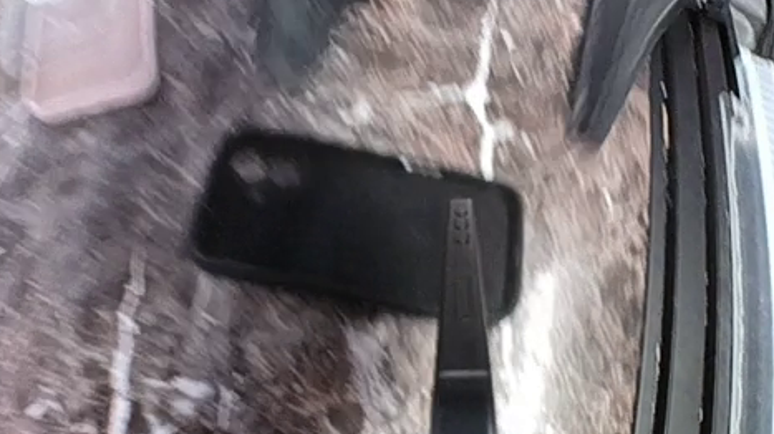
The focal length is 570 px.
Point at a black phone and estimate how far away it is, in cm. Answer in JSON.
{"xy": [297, 214], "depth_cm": 25.7}
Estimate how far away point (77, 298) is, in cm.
21.2
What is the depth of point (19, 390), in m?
0.184
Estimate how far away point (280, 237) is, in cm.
24.9
